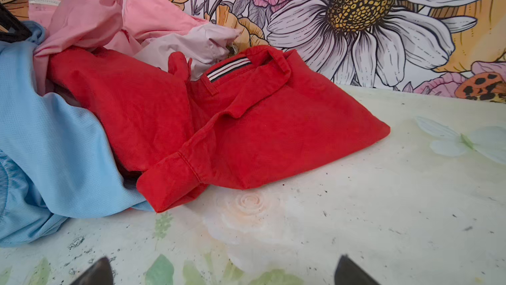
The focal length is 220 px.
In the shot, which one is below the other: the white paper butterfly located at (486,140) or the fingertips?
the fingertips

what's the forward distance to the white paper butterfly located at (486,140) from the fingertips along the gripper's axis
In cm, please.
~20.8 centimetres

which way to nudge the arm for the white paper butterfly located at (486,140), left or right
right

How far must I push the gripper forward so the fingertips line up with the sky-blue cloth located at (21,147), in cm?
~13.2 centimetres

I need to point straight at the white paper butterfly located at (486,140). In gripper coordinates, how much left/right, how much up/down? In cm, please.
right 36.1 centimetres / down 4.8 centimetres

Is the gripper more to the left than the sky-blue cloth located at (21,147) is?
no

